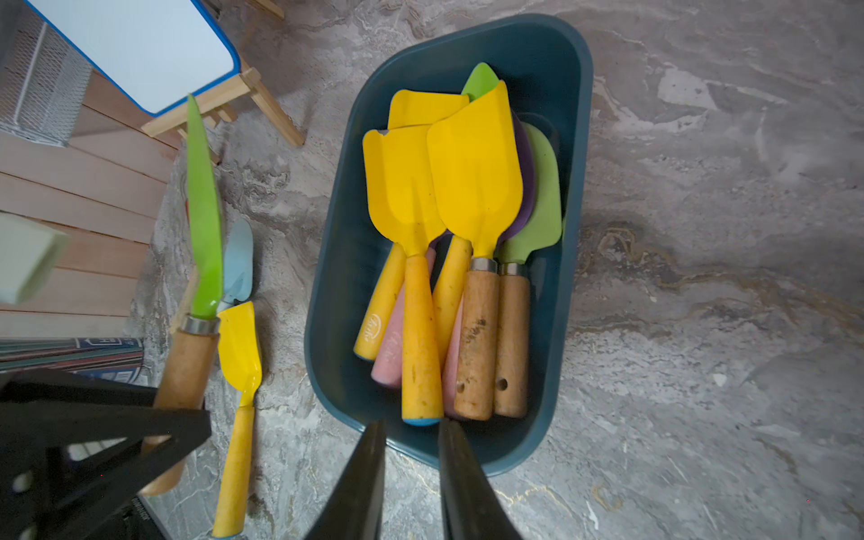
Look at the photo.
Q: Assuming the fingertips can cover 700mm in a straight line, is the pale blue trowel close enough for them to reach? Reply YES or NO.
A: YES.
Q: The pale blue trowel stays where it is. Does the cork-brown handle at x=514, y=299 need to be moved left or right to reach it?
A: Left.
Q: Is it true that advancing the gripper 50mm would make its fingertips undershoot the cork-brown handle? Reply YES or NO.
A: YES.
